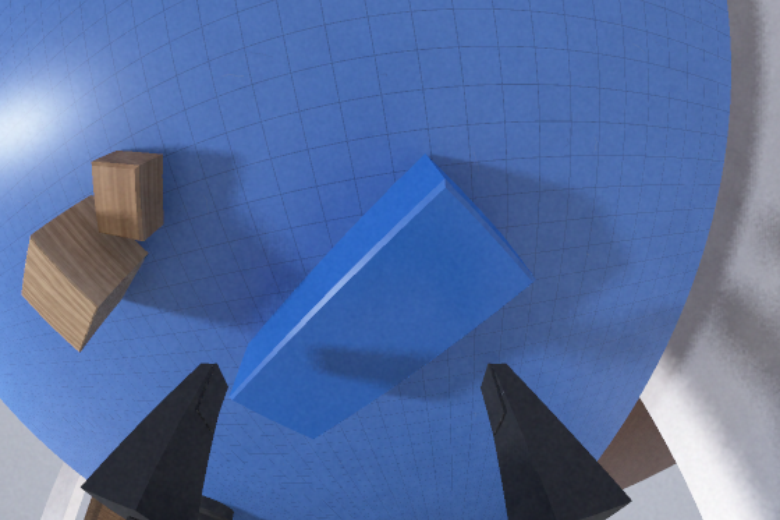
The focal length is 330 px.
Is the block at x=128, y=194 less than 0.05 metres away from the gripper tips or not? No.
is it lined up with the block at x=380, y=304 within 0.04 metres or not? Yes.
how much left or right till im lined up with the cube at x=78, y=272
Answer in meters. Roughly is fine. From here, 0.11 metres to the left.
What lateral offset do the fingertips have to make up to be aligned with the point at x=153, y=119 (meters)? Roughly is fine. It comes to 0.08 metres to the left.
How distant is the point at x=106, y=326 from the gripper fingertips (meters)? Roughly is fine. The gap is 0.18 metres.
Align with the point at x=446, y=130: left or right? Right for the point at x=446, y=130.
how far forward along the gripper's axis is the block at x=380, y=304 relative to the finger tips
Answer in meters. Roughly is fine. Close to 0.02 metres.
